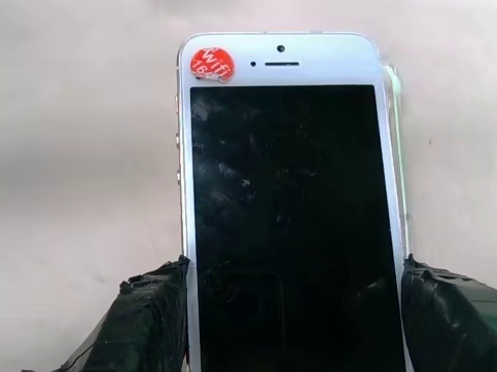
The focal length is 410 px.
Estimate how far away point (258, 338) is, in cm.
9.4
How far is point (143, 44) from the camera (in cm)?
13.6
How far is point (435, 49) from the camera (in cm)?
15.0
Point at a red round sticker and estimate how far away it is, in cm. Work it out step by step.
Location: (211, 64)
Edge pixels: (191, 60), (234, 67)
Apparent size = sqrt((234 - 191)**2 + (67 - 60)**2) = 44 px
Actual size ~ 1.2 cm
Distance = focal length * actual size / apparent size = 410 * 1.2 / 44 = 11.2 cm
